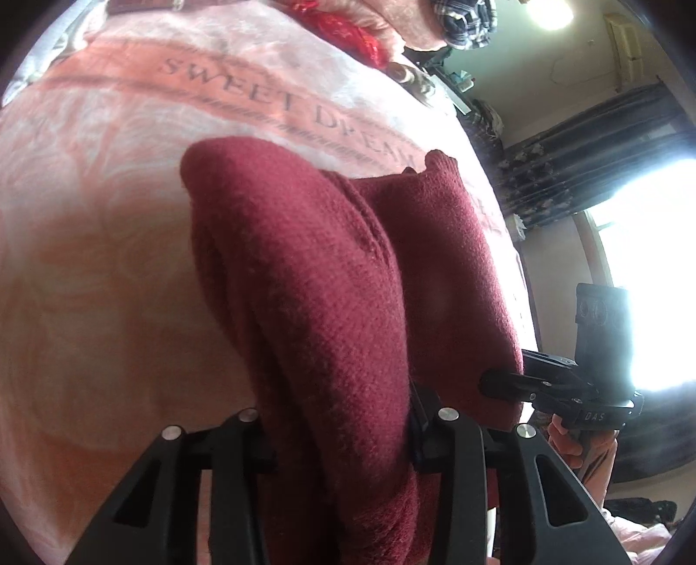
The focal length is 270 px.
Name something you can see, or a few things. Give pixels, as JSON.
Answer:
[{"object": "dark red knitted garment", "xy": [330, 270]}, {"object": "bright window", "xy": [653, 270]}]

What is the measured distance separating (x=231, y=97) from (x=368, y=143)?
0.195 m

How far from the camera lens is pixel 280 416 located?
0.071 m

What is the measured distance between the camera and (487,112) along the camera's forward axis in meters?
1.516

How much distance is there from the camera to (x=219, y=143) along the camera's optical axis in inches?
3.19

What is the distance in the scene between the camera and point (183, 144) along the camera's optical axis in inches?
6.55

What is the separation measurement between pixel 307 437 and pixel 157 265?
0.146 metres

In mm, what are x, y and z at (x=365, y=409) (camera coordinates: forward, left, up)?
(70, -5, -32)

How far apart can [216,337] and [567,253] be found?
244.2 cm

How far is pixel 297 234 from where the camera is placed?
0.264 feet

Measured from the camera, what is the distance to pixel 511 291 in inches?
22.13

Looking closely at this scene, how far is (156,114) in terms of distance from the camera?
5.95 inches

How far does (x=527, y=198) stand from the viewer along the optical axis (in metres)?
1.816

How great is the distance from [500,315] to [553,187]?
2366 millimetres

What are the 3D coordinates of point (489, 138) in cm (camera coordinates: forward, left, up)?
(168.4, -115.6, 127.3)

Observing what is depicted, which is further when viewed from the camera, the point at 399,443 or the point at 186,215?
the point at 186,215

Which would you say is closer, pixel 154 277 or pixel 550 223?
pixel 154 277

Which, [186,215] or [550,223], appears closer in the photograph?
[186,215]
